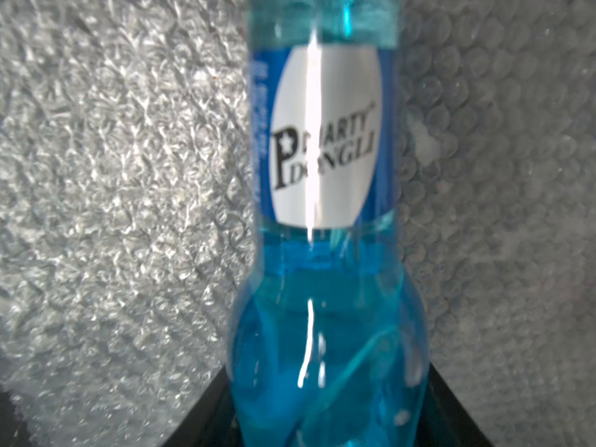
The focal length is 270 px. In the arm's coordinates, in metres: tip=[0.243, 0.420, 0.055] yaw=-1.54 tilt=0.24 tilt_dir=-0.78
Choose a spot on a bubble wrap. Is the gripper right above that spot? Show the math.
Bubble wrap: at (565, 140)
Where the gripper would land: (318, 290)
Gap right in the picture ≈ 0.119 m
Gap up in the picture ≈ 0.068 m
Picture right, in the arm's axes = (cos(yaw), sin(yaw)) = (cos(-1.54), sin(-1.54)) = (0.031, -1.000)
Picture up, in the arm's axes = (-sin(yaw), cos(yaw)) = (1.000, 0.031)
Move = gap right × picture right + gap up × picture up = 0.119 × (0.031, -1.000) + 0.068 × (1.000, 0.031) = (0.072, -0.117) m
New position = tip + move = (0.243, 0.420) + (0.072, -0.117) = (0.315, 0.303) m
Length of the move = √(0.072² + (-0.117)²) = 0.137 m
Lined up (within 0.02 m)? 0.137 ≥ 0.02, so no
